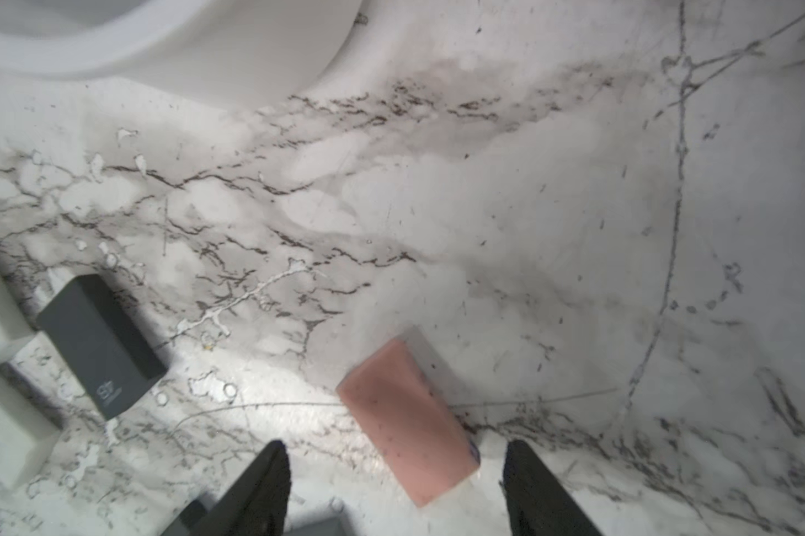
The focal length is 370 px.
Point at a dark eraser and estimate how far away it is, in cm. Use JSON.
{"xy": [116, 366], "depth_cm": 13.1}
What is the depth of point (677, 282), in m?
0.11
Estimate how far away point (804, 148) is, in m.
0.10
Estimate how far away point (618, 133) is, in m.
0.11
